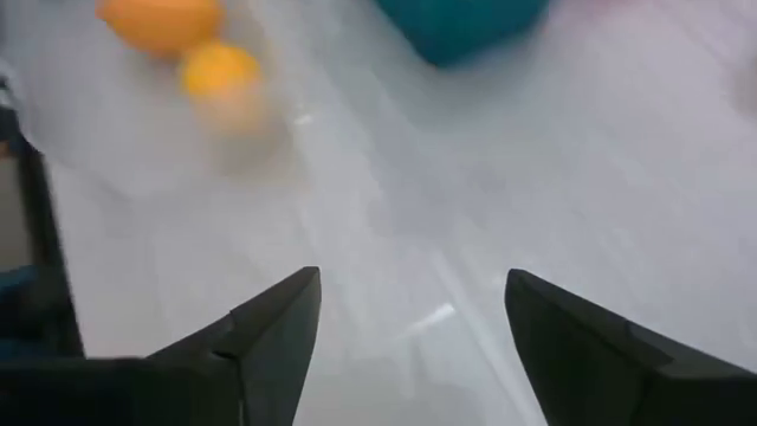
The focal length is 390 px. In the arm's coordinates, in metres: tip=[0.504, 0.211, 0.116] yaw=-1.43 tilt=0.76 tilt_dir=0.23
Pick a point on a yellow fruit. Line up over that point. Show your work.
Yellow fruit: at (219, 66)
Spot straight below the gripper: (417, 327)
Gap right in the image: about -0.105 m
Gap up in the image: about 0.134 m
Image right, in the arm's axes = (cos(yaw), sin(yaw)) = (cos(-1.43), sin(-1.43)) = (0.140, -0.990)
Image up, in the arm's axes = (-sin(yaw), cos(yaw)) = (0.990, 0.140)
Move = gap right * image right + gap up * image up = -0.105 * (0.140, -0.990) + 0.134 * (0.990, 0.140) = (0.118, 0.123) m
Target = tip + move = (0.504, 0.211) + (0.118, 0.123) = (0.622, 0.334) m
Length of the move = sqrt(0.118^2 + 0.123^2) = 0.170 m
Lined up before the move (within 0.02 m)? 0.170 >= 0.02, so no
